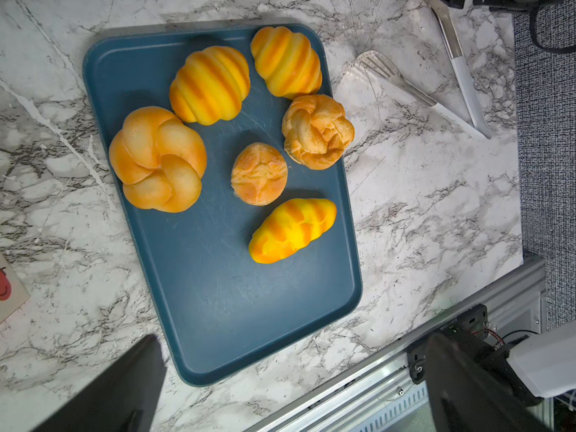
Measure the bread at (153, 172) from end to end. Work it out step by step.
Physical span ≈ 9.2 cm
Endpoints: (146, 208), (167, 110)
Span in pixels = √((167 - 146)² + (208 - 110)²) = 100 px
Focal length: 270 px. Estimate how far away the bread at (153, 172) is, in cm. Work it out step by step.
Distance = focal length · physical span / span in pixels = 270 · 9.2 / 100 = 24.8 cm
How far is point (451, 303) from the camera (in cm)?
52.2
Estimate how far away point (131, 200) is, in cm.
26.1
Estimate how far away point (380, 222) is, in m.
0.43
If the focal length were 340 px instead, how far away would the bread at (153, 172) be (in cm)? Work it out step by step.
Distance = focal length · physical span / span in pixels = 340 · 9.2 / 100 = 31.3 cm
